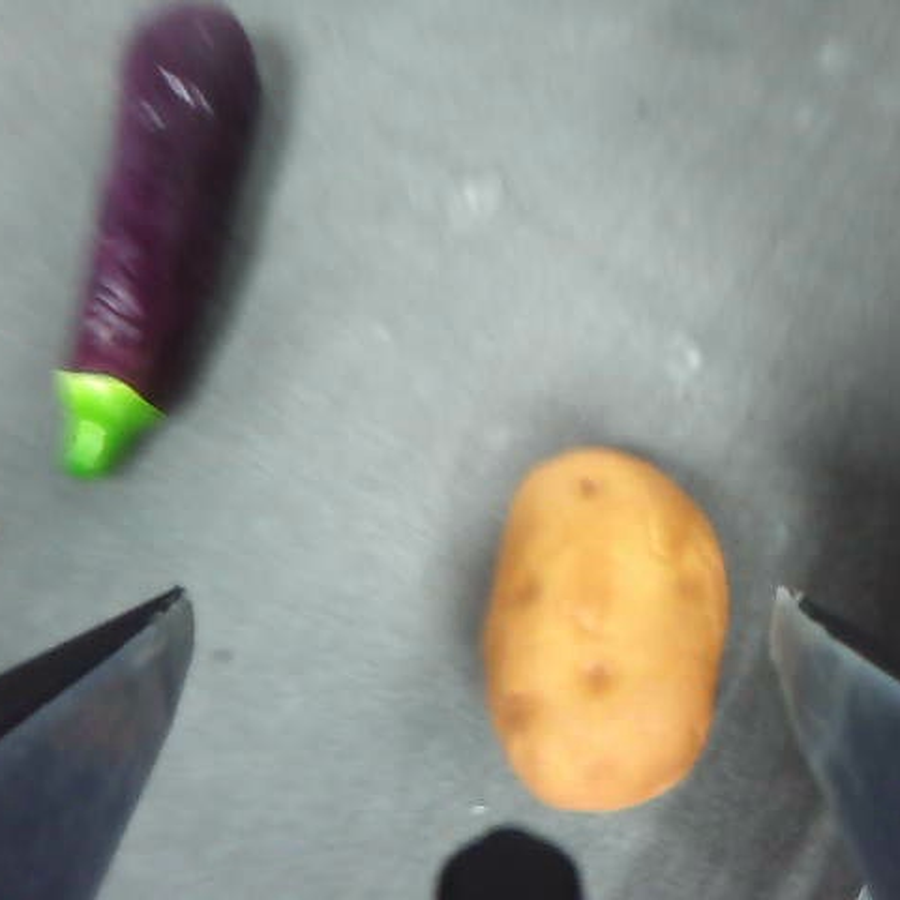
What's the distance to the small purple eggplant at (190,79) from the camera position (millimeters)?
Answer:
269 mm
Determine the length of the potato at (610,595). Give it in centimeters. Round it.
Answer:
9 cm
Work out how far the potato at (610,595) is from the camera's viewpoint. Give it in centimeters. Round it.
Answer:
20 cm
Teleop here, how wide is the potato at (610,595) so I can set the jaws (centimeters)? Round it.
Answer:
6 cm
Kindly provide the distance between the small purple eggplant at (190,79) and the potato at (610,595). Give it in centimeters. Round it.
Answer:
21 cm
